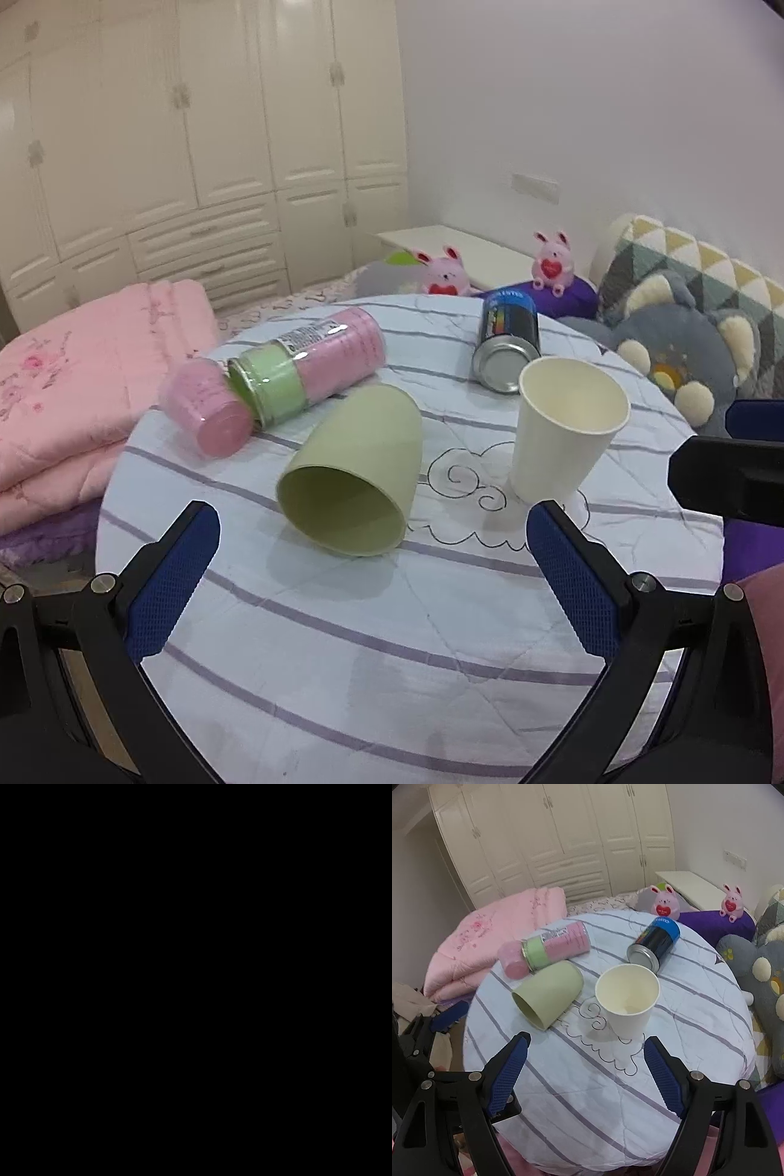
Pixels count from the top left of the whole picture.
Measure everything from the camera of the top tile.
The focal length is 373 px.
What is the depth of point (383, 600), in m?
0.193
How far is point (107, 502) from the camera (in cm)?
25.5
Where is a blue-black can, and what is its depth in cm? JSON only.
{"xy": [506, 344], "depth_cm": 30.4}
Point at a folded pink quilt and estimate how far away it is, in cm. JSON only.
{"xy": [60, 404], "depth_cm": 62.4}
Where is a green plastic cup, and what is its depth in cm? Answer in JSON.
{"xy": [355, 471], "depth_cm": 18.4}
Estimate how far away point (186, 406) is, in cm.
26.9
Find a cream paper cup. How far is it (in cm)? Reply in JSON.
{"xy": [566, 438], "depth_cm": 18.0}
